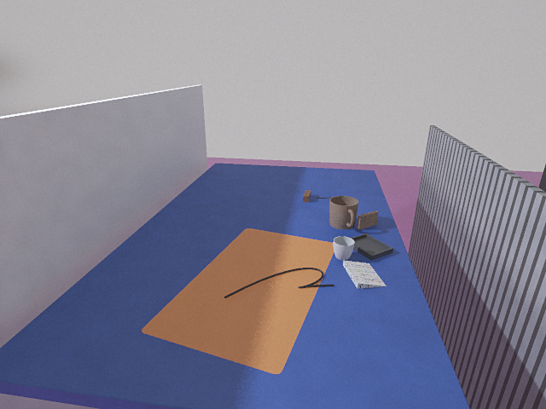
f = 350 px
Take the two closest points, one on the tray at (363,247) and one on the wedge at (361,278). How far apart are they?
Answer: 17 millimeters.
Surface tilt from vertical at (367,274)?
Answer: 78 degrees.
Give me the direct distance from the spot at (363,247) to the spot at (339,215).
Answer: 133 millimeters.
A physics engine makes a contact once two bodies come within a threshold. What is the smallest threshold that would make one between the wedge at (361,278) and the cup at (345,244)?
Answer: 17 millimeters.
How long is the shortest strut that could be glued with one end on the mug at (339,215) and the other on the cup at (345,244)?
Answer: 107 millimeters.
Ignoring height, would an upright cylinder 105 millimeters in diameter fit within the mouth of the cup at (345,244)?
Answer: No.
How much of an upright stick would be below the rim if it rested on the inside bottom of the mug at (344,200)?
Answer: 74 millimeters.
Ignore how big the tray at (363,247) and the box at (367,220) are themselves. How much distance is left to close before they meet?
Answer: 47 millimeters.
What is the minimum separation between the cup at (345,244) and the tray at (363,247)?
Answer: 28 millimeters.
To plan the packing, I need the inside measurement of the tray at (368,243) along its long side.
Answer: 91 millimeters.
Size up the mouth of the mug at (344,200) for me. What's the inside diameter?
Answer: 80 millimeters.
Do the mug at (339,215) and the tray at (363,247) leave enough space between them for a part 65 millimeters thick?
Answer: No.
